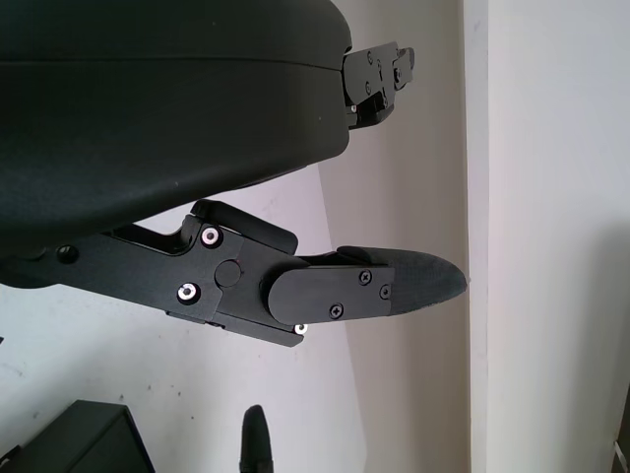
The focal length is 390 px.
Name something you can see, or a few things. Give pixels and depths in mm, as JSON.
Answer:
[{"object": "pale wall", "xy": [561, 237], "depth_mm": 485}]

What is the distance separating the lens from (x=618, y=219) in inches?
17.98

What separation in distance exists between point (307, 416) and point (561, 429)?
40.4cm

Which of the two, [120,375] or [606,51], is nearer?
[120,375]

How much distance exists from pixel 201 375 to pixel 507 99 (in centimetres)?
43.7

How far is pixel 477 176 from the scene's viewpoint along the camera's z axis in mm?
458

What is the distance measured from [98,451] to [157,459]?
0.10 meters

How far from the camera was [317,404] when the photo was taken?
56.4 cm

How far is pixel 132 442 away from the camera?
0.656 ft

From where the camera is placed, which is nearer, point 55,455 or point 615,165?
point 55,455

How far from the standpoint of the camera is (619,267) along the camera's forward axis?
18.79 inches

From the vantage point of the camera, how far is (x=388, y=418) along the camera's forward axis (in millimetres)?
727

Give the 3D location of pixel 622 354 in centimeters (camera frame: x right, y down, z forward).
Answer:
(41.9, 16.4, 51.9)

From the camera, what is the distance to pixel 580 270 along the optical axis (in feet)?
1.62

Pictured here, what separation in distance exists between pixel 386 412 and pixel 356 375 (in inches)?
3.60

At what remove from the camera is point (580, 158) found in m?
0.44

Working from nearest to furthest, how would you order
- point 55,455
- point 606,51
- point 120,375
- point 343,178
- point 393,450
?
point 55,455, point 120,375, point 606,51, point 343,178, point 393,450

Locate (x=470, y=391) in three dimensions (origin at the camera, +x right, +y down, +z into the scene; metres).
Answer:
(0.238, 0.242, 0.585)
